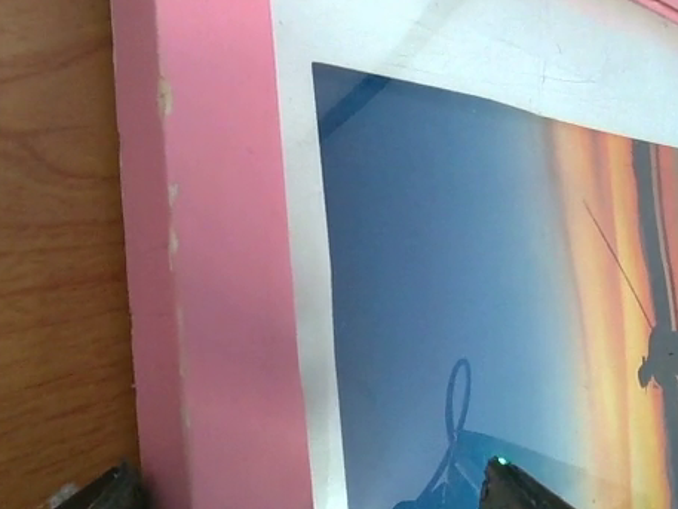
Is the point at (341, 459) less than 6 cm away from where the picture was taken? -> No.
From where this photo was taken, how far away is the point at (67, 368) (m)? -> 0.089 m.
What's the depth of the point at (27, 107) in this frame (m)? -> 0.092 m.
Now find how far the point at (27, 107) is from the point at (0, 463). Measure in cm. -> 5.6 cm.
